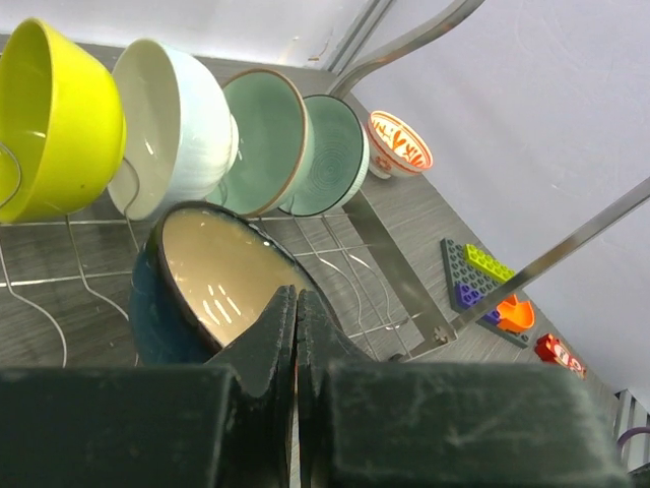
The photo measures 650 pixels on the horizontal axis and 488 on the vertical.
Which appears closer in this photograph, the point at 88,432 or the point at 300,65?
the point at 88,432

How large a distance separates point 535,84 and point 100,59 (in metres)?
0.580

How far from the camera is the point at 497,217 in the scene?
0.723 meters

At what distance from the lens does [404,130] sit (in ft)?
2.241

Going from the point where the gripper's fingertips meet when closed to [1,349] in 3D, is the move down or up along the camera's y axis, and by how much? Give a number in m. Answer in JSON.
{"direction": "down", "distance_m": 0.042}

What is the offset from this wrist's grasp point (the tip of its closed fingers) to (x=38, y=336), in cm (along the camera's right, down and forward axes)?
(-16.6, 3.8, 10.9)

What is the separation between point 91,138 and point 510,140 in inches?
24.65

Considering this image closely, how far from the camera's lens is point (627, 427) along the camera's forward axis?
61.3cm

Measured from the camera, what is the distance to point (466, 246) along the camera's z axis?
0.637 metres

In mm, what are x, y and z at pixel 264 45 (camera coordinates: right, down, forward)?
(-92, -301, 661)

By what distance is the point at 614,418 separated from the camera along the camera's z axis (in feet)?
2.007

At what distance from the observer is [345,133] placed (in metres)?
0.388

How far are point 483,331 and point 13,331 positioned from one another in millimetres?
495

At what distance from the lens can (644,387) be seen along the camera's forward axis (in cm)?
66.2

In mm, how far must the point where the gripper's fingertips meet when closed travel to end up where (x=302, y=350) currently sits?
58

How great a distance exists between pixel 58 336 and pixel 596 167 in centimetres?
67.7

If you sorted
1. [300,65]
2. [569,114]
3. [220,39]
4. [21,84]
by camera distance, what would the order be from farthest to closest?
[300,65] > [569,114] > [220,39] > [21,84]

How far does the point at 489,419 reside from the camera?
0.032 metres

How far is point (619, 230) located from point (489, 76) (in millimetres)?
291

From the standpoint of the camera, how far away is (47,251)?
293 mm

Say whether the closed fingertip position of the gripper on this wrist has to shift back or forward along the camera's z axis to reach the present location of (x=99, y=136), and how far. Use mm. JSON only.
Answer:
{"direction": "forward", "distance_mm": 75}

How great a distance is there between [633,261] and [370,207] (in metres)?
0.440

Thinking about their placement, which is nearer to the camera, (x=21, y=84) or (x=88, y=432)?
(x=88, y=432)

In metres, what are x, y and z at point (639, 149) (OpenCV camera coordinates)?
(0.415, -0.124, 0.598)

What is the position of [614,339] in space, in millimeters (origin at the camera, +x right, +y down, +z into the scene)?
(428, 141, 666)

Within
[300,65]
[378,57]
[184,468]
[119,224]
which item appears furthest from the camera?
[300,65]

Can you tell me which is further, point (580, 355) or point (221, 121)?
point (580, 355)
